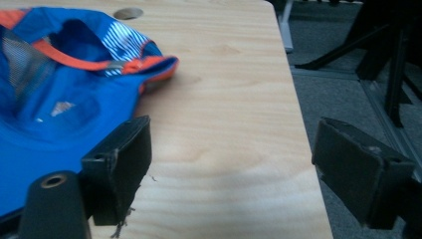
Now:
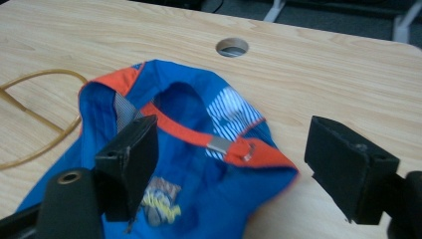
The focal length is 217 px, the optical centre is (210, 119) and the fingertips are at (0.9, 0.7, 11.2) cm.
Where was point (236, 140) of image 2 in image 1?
[132, 61]
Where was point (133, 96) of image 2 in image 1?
[22, 30]
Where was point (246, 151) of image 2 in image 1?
[139, 62]
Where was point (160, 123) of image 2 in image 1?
[58, 59]
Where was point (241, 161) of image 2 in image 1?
[135, 69]
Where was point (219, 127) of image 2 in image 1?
[117, 57]
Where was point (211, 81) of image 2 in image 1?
[102, 19]
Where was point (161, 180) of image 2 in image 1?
[66, 101]
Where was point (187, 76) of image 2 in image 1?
[77, 15]
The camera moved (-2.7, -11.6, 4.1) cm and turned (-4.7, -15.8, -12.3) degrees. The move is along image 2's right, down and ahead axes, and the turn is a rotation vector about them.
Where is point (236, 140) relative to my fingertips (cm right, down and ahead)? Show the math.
Same point in image 1: (132, 61)
Lens distortion: small
With the camera's turn undone = (132, 61) rotated by (4.7, 15.8, 12.3) degrees = (209, 36)
Parallax in y = 36 - 140 = -104 px
Pixels from centre = 36 - 119 = -83 px
Depth = (focal length * move down - pixels from centre * move ahead) / parallax = (217 * (-11.6) - (-83) * 4.1) / (-104) = (-2517.2 - (-340.3)) / (-104) = -2176.9 / (-104) = 20.9 cm
Right of the camera = (x - centre x) * depth / focal length = (236 - 210) * 20.9 / 217 = 2.5 cm
Down from the camera = (y - centre y) * depth / focal length = (140 - 119) * 20.9 / 217 = 2.0 cm
Offset = (right, down, depth) - fingertips = (2.5, 2.0, 20.9) - (0.9, 0.7, 11.2) = (1.6, 1.3, 9.7) cm
Between the fingers? no
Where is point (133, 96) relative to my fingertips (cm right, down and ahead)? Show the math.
Same point in image 1: (22, 30)
Lens distortion: small
With the camera's turn undone = (22, 30) rotated by (4.7, 15.8, 12.3) degrees = (124, -3)
Parallax in y = -3 - 96 = -99 px
Pixels from centre = -3 - 119 = -122 px
Depth = (focal length * move down - pixels from centre * move ahead) / parallax = (217 * (-11.6) - (-122) * 4.1) / (-99) = (-2517.2 - (-500.2)) / (-99) = -2017 / (-99) = 20.4 cm
Right of the camera = (x - centre x) * depth / focal length = (133 - 210) * 20.4 / 217 = -7.2 cm
Down from the camera = (y - centre y) * depth / focal length = (96 - 119) * 20.4 / 217 = -2.2 cm
Offset = (right, down, depth) - fingertips = (-7.2, -2.2, 20.4) - (0.9, 0.7, 11.2) = (-8.1, -2.9, 9.2) cm
Between the fingers? no
